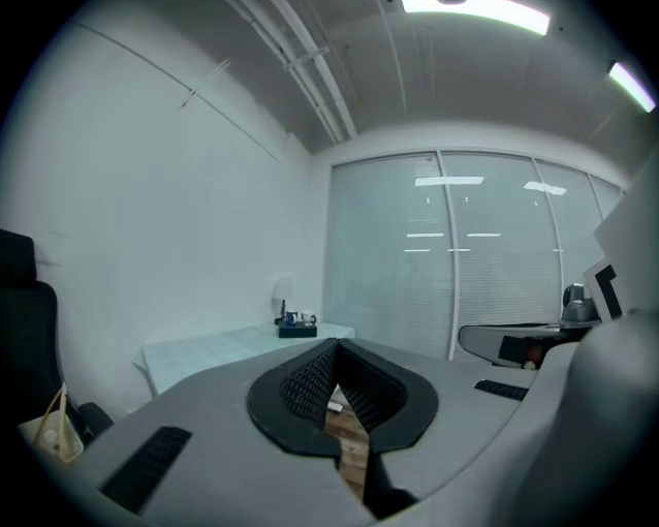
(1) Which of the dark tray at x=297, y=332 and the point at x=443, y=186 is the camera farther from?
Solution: Of the pair the dark tray at x=297, y=332 and the point at x=443, y=186, the one farther out is the point at x=443, y=186.
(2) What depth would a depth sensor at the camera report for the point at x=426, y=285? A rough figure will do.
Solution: Looking through the camera, the point at x=426, y=285 is about 110 centimeters away.
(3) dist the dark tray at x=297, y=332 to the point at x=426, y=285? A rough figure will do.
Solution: The vector from the dark tray at x=297, y=332 to the point at x=426, y=285 has a length of 100 centimeters.
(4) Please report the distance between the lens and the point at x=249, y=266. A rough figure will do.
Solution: The depth of the point at x=249, y=266 is 103 centimeters.
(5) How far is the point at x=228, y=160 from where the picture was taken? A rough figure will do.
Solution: The point at x=228, y=160 has a depth from the camera of 81 centimeters.
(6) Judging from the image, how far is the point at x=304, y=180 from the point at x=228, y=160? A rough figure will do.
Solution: From the point at x=304, y=180 to the point at x=228, y=160 it is 90 centimeters.
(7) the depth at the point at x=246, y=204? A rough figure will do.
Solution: From the lens, the point at x=246, y=204 is about 98 centimeters away.
